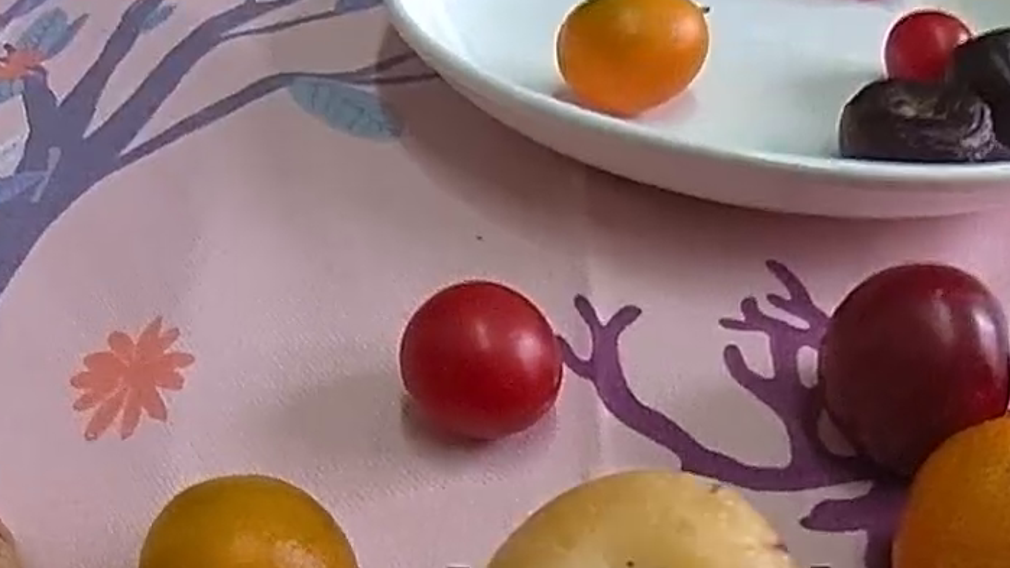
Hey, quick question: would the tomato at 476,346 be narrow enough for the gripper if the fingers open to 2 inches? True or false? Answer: True.
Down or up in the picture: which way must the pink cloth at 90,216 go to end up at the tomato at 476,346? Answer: Down.
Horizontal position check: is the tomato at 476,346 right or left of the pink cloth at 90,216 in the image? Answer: Right.
